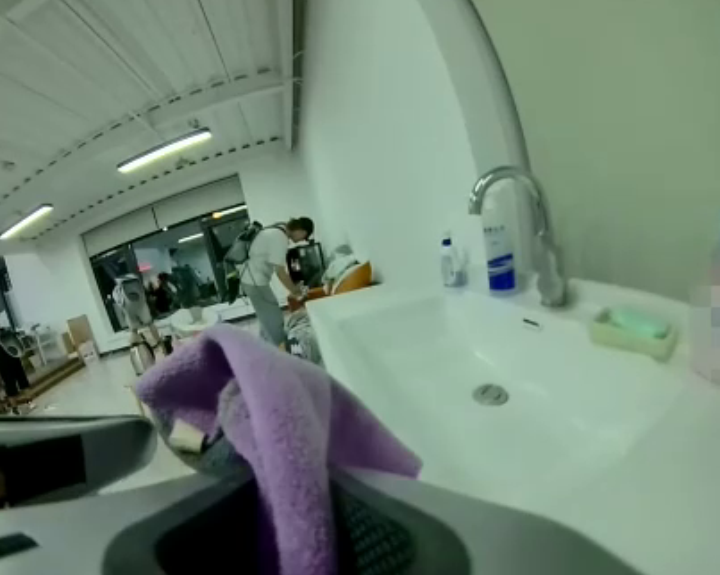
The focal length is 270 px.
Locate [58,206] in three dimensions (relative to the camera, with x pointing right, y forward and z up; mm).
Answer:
(-4434, 2526, 1490)

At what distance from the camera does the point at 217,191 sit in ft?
12.559

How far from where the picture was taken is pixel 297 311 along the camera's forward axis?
8.126 feet

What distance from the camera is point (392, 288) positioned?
896 millimetres

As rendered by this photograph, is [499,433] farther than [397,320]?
No

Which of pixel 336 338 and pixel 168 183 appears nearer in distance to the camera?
pixel 336 338

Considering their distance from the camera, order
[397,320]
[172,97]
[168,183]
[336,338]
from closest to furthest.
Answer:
[336,338], [397,320], [172,97], [168,183]

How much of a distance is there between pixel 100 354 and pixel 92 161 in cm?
359.4

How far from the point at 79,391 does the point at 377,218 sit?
13.300 ft

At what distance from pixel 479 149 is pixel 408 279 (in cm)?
70.6

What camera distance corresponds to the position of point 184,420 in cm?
9.7

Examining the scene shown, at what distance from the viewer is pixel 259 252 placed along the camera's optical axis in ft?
7.419

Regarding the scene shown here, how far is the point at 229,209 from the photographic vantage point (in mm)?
3924

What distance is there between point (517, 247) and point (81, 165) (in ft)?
13.018

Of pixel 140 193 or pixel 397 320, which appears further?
pixel 140 193

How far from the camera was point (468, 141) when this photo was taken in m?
0.691

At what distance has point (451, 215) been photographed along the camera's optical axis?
86.4 cm

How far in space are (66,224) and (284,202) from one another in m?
3.883

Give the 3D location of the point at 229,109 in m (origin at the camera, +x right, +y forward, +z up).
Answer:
(-1.428, 2.746, 2.189)

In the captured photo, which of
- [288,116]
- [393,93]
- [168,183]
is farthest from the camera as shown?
[168,183]

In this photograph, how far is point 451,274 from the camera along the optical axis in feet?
2.560

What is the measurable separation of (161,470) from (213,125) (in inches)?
148.03

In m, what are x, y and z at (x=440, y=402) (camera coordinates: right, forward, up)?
(0.157, 0.482, -0.210)
